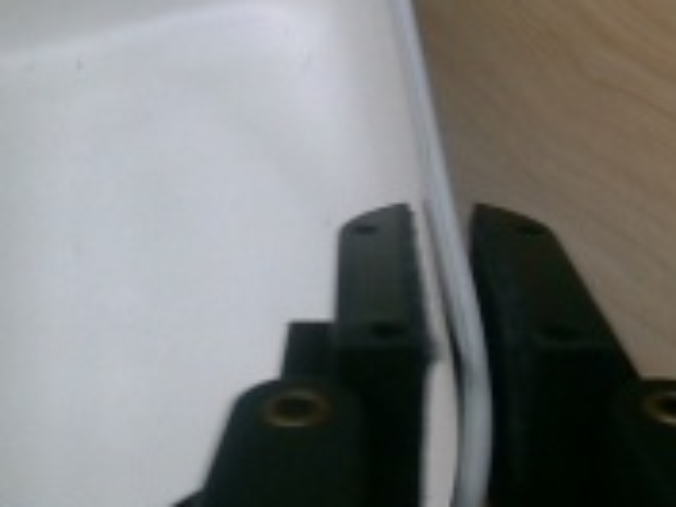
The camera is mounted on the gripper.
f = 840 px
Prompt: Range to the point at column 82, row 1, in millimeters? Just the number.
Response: 283

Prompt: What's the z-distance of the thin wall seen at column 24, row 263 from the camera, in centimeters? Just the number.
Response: 25.5

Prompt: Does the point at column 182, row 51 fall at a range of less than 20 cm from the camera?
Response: nope

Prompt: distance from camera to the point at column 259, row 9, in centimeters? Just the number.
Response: 27.9

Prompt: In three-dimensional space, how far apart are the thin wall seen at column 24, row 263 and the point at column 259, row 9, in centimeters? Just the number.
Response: 11.2

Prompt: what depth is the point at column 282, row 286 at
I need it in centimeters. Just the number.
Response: 23.5

